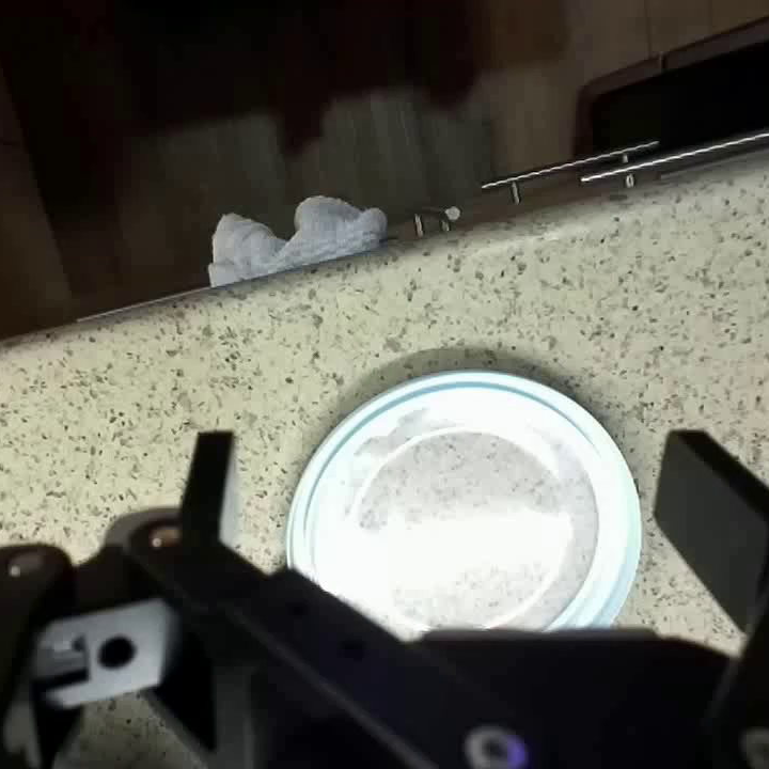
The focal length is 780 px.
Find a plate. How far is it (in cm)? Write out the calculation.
Position in the image: (466, 511)
Endpoints: (289, 513), (637, 492)
Apparent span = sqrt((637 - 289)^2 + (513 - 492)^2) = 349 px
Real span ≈ 18.5 cm
Depth = focal length * real span / apparent span = 780 * 18.5 / 349 = 41.3 cm
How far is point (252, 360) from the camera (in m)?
0.404
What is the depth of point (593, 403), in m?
0.416
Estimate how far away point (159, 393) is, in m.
0.406
